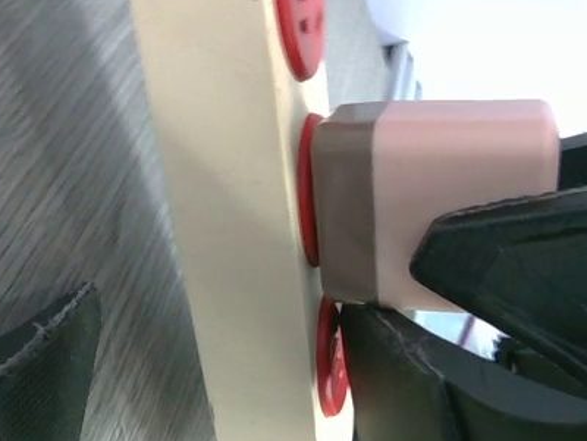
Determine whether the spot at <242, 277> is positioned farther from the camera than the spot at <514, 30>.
no
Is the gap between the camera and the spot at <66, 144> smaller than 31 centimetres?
yes
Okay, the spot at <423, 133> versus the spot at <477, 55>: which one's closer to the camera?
spot at <423, 133>
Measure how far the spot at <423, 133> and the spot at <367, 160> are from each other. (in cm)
1.1
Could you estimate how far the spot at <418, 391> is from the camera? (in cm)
9.1
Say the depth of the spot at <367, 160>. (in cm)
11.2
